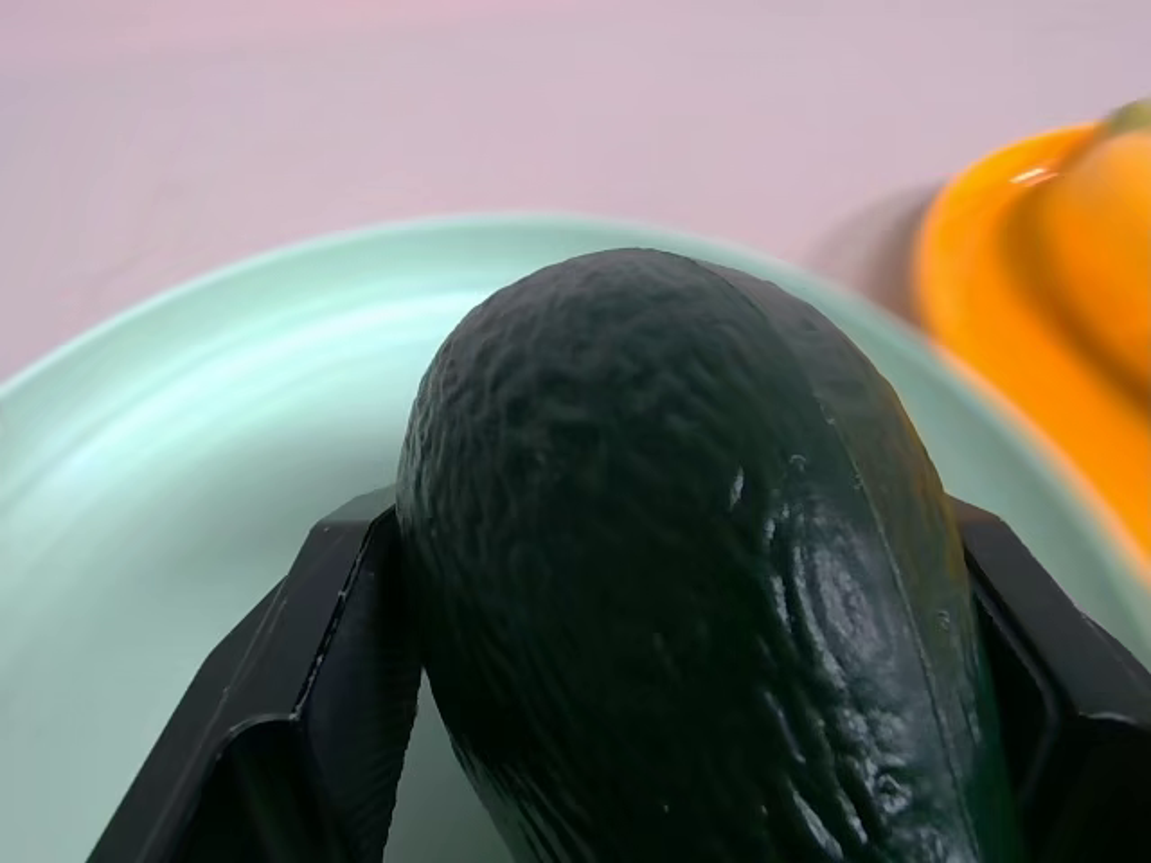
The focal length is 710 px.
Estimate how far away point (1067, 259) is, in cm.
17.4
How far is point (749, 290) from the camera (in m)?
0.076
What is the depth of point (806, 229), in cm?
19.4
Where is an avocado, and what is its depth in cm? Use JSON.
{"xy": [686, 576], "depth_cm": 5.7}
